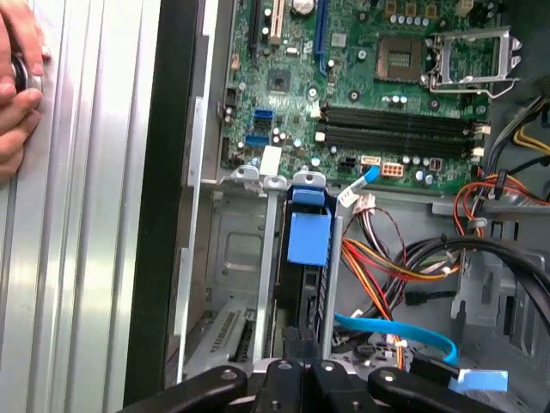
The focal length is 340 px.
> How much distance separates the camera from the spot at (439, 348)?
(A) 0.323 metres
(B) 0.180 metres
(B) 0.180 metres
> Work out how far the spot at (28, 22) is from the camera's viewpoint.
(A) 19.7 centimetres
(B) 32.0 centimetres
(B) 32.0 centimetres
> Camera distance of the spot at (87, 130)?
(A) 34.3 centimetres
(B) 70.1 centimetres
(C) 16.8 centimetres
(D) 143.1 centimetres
(A) 34.3 centimetres
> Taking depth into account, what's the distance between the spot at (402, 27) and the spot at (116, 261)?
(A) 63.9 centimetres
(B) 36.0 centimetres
(B) 36.0 centimetres
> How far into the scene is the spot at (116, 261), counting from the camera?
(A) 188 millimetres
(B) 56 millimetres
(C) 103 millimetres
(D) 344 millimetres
(D) 344 millimetres
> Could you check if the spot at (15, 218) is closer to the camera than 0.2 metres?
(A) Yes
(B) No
(B) No
